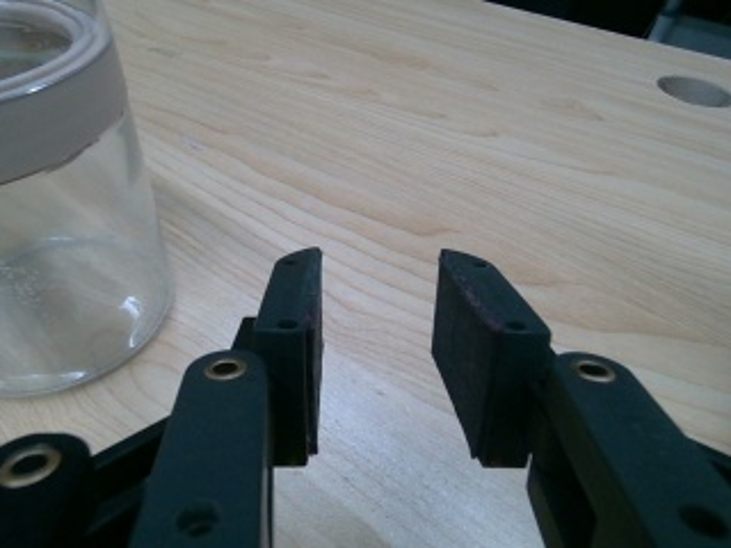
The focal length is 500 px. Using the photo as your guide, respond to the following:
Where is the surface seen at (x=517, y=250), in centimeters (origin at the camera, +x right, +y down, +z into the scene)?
(6.5, -1.0, 21.7)

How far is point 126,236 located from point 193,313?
0.046 m

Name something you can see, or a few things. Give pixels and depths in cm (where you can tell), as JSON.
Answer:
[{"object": "pale wooden worktop", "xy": [496, 149], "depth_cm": 27.6}, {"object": "clear glass jar", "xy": [3, 218]}]

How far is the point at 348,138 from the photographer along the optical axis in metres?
0.272

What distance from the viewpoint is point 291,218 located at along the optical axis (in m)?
0.218

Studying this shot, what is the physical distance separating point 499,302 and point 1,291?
0.118 meters

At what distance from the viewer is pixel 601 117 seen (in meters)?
0.315

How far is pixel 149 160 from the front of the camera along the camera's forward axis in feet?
0.792

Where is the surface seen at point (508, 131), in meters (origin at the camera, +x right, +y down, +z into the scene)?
(0.082, -0.083, 0.292)

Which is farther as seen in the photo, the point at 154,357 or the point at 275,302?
the point at 154,357

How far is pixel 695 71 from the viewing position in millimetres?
382

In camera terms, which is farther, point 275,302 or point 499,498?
point 499,498

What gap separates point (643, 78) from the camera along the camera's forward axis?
364 millimetres

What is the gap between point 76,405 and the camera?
0.479ft

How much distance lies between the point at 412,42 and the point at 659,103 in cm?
17.6

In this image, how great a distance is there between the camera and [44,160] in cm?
10.4

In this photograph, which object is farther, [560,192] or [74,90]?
[560,192]

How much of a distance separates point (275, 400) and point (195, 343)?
0.101 meters
